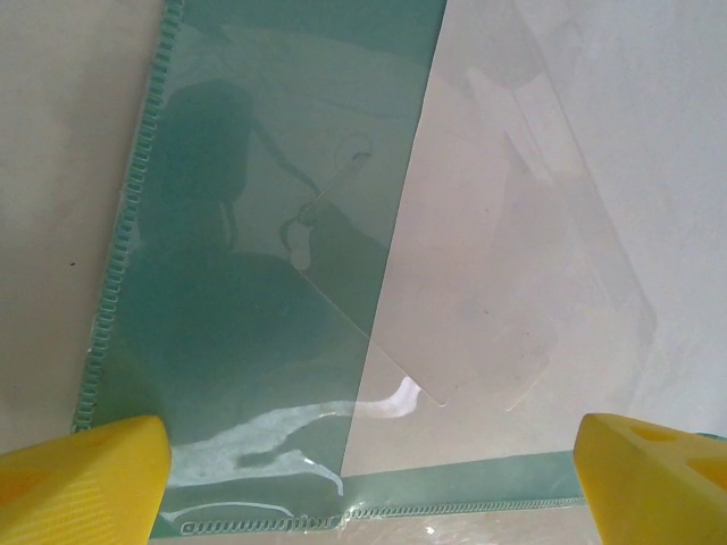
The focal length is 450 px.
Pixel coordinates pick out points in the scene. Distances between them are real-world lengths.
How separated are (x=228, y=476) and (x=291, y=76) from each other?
9.7 centimetres

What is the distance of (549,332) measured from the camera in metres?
0.14

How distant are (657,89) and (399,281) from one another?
0.10m

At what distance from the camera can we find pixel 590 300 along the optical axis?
147mm

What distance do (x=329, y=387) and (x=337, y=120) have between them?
0.07m

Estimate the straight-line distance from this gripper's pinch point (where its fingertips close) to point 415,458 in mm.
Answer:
51

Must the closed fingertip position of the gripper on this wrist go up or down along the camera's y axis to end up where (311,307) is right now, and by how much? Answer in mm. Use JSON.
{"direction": "up", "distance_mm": 26}

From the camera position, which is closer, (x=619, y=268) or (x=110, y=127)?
(x=110, y=127)

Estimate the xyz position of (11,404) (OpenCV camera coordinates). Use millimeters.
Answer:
(-71, 27, 90)

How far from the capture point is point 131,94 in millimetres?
82

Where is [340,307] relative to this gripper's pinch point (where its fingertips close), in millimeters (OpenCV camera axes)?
(-7, -26, 18)

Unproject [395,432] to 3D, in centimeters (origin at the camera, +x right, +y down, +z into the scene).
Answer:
(0.9, 4.7, 13.1)

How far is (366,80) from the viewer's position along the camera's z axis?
9.8cm

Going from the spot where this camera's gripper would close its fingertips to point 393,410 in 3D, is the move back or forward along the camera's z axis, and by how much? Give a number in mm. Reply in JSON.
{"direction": "forward", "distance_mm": 35}

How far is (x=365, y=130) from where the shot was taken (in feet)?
0.33

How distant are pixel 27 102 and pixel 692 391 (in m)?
0.24

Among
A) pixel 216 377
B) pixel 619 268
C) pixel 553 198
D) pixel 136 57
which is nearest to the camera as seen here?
pixel 136 57

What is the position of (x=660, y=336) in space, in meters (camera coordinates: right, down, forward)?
(0.113, 0.025, 0.169)

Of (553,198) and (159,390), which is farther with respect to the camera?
(553,198)

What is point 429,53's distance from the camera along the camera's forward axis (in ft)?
0.33

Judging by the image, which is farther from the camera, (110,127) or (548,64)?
(548,64)

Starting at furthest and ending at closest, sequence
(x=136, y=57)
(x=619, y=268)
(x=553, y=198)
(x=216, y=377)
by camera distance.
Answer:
1. (x=619, y=268)
2. (x=553, y=198)
3. (x=216, y=377)
4. (x=136, y=57)

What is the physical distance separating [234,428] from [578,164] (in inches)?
4.66

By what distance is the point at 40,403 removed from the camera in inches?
3.60

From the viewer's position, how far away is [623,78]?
0.12 metres

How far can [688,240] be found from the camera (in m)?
0.16

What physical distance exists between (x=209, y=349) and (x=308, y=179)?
4.4 centimetres
